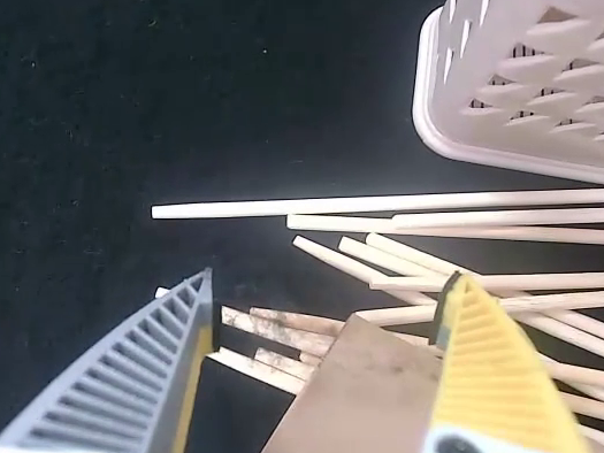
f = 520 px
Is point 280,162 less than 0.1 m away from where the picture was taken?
no
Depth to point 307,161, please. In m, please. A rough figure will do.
0.21 m
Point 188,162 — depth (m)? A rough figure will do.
0.20 m
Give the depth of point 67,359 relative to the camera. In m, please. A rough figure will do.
0.18 m
